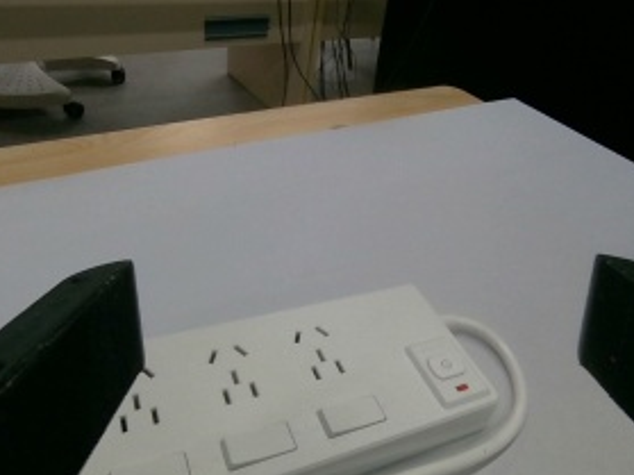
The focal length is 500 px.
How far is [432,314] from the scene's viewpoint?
279 millimetres

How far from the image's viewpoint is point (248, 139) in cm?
49.7

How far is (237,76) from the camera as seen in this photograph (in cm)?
204.4

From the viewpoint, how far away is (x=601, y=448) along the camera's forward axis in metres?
0.253

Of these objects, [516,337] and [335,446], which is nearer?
[335,446]

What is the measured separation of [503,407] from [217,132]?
36.8 centimetres

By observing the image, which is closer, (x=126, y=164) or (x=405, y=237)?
(x=405, y=237)

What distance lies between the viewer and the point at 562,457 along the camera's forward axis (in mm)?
246

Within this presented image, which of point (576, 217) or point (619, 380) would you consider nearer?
point (619, 380)

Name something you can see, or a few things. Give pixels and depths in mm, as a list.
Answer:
- strip [282,401]: 220 mm

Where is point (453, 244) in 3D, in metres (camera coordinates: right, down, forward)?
(0.103, 0.005, 0.377)

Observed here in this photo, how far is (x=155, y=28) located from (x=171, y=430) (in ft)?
4.614

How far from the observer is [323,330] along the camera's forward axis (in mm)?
257

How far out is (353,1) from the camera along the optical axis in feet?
5.398

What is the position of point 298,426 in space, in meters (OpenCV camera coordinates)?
(-0.008, 0.082, 0.212)

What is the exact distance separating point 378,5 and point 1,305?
169.6 cm

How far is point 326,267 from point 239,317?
74 millimetres

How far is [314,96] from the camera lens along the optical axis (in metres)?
1.718
